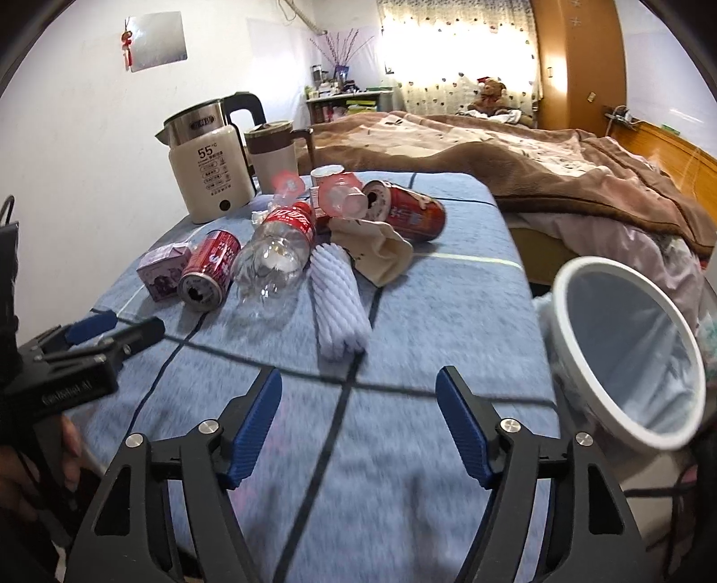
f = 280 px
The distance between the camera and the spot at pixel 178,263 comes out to 26 cm.
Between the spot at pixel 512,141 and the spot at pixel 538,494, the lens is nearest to the spot at pixel 538,494.
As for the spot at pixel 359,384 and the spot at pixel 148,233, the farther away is the spot at pixel 148,233.
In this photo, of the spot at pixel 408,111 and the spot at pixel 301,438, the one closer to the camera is the spot at pixel 301,438.
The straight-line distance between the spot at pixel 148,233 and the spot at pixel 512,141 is 187 cm.
